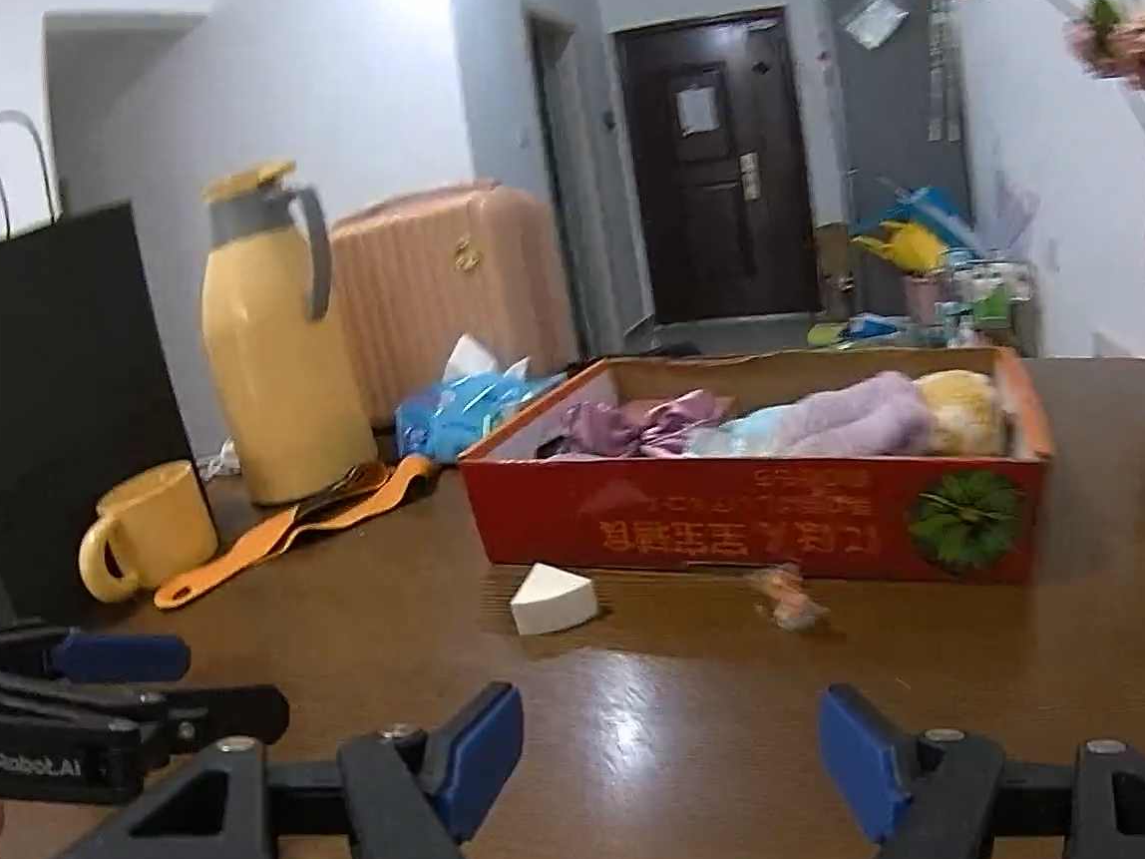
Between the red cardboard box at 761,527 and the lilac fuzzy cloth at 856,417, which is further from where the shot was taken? The lilac fuzzy cloth
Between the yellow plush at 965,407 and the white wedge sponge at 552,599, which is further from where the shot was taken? The yellow plush
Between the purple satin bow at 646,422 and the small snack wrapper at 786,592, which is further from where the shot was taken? The purple satin bow
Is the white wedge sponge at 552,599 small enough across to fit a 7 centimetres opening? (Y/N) Y
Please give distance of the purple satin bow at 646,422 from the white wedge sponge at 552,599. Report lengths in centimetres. 18.2 centimetres
